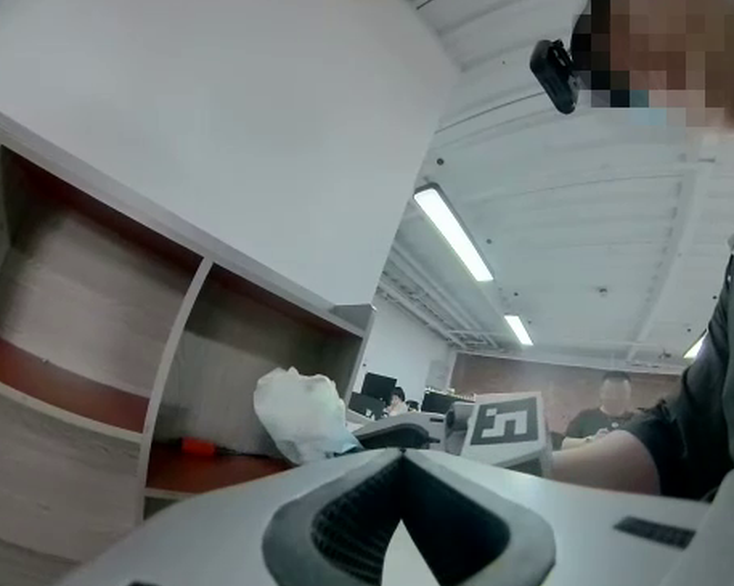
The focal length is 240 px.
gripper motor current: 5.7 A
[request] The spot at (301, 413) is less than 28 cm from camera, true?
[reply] Yes.
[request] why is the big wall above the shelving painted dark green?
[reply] it isn't green, it's white
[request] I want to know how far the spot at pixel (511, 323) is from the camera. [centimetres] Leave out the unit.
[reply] 317.7
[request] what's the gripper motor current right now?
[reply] the gripper motor current is 5.7 A.
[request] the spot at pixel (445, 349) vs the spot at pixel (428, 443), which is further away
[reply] spot at pixel (445, 349)
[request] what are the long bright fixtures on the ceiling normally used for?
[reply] lighting up the room
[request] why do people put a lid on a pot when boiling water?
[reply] it keeps the heat in so the water boils faster.
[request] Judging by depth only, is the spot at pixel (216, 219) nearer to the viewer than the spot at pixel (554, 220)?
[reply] Yes.
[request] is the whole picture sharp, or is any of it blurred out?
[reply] not all of it is sharp, since the face at the top right is pixelated.
